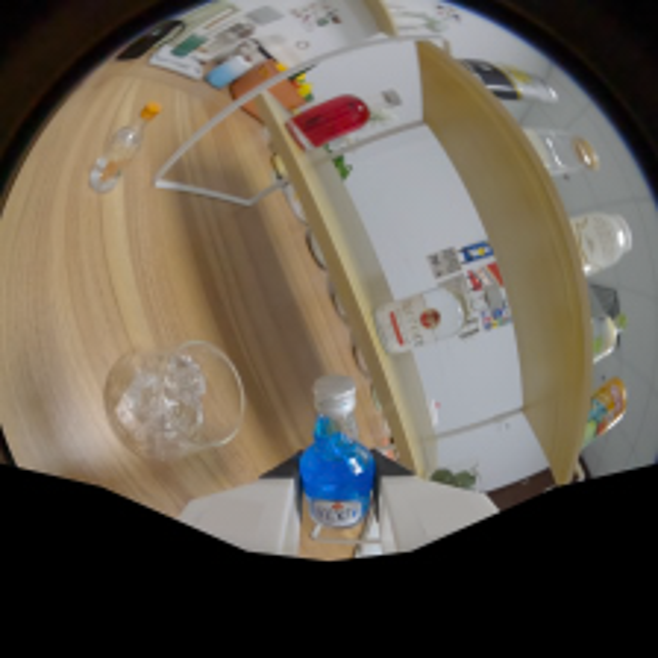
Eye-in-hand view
**Question:** If you swept your eyes down from the top edge of the picture, which of the white bottle at [436, 312] or the blue-liquid bottle at [336, 471] would you come to first?
**Answer:** The white bottle

**Question:** If I tell you to grab whichever is farther left in the image, which do you take, the blue-liquid bottle at [336, 471] or the white bottle at [436, 312]?
**Answer:** The blue-liquid bottle

**Question:** Looking at a see-through print of this image from the printed side, is the blue-liquid bottle at [336, 471] to the left or right of the white bottle at [436, 312]?
**Answer:** Left

**Question:** Which of the blue-liquid bottle at [336, 471] or the white bottle at [436, 312] would a ball rolled straight from the camera at constant speed take longer to hit, if aimed at each in turn?
**Answer:** The white bottle

